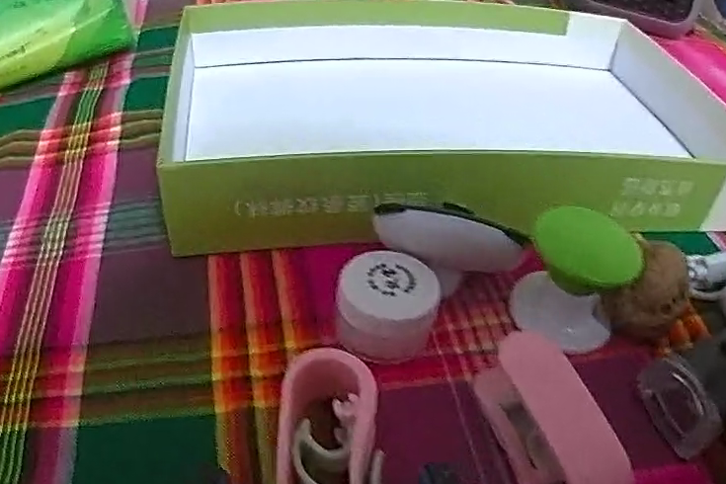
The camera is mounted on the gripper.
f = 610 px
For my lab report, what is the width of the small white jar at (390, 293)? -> 2.6 cm.
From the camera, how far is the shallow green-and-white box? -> 25.4 cm.
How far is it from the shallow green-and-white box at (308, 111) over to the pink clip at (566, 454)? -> 18.9 cm.
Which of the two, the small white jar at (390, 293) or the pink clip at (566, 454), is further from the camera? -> The small white jar.
